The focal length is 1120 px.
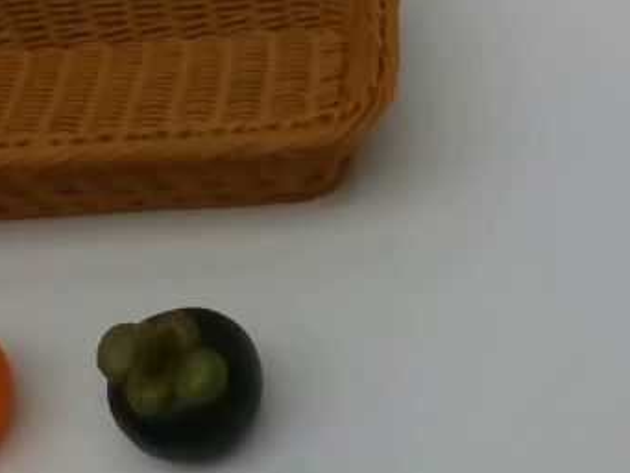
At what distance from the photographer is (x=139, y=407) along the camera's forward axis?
1.377ft

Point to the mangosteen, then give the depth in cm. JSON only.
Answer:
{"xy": [185, 383], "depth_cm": 41.9}

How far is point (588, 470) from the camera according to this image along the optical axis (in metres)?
0.427

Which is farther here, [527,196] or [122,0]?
[122,0]

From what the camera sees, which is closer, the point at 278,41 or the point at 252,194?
the point at 252,194

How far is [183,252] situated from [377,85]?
0.403 feet

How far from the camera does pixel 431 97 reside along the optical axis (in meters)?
0.603

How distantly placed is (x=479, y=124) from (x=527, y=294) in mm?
121

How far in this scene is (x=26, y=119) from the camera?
0.645 metres

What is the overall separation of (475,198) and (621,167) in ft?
0.235

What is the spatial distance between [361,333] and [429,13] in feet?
0.803

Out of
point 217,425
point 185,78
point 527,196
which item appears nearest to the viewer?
point 217,425

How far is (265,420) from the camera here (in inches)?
18.28

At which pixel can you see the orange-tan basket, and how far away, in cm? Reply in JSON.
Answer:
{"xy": [100, 58], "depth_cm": 67.9}

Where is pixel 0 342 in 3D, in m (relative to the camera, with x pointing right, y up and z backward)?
(-0.144, -0.049, -0.518)

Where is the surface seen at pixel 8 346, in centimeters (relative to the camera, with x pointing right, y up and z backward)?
(-14.0, -5.0, -51.5)

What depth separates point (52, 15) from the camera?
68.1cm

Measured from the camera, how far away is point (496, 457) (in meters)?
0.436

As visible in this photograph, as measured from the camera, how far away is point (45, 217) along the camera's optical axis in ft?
1.878
